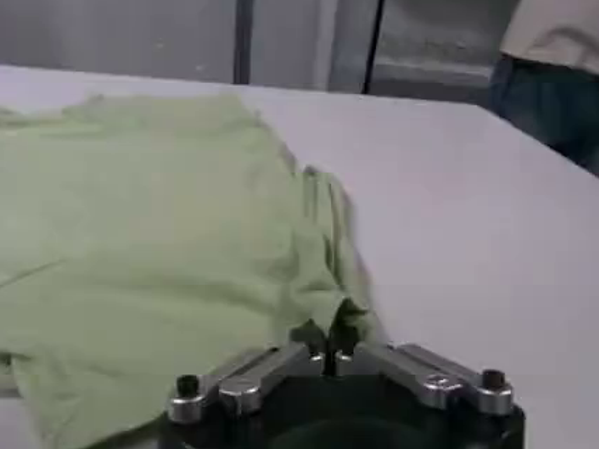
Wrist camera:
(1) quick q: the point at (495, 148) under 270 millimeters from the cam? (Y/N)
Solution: N
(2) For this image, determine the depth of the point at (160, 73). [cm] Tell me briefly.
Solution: Measured from the camera, the point at (160, 73) is 183.4 centimeters away.
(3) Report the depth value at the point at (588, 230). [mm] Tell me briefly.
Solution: Seen from the camera, the point at (588, 230) lies at a depth of 363 millimeters.
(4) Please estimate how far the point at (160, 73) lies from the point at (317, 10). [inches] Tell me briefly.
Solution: The real-world distance between the point at (160, 73) and the point at (317, 10) is approximately 25.7 inches.
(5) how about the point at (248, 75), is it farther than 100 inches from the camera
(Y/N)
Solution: N
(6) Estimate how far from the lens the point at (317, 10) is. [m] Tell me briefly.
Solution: Measured from the camera, the point at (317, 10) is 1.780 meters away.
